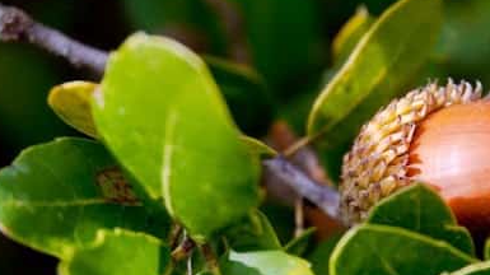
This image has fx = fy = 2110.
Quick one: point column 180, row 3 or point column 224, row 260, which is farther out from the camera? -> Point column 180, row 3 is more distant.
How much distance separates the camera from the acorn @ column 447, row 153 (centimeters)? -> Around 24.1 centimetres.
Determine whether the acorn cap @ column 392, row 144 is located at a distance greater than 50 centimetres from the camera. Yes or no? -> No
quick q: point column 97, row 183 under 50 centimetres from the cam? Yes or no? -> Yes
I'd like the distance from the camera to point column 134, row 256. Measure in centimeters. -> It's roughly 21.7 centimetres from the lens.
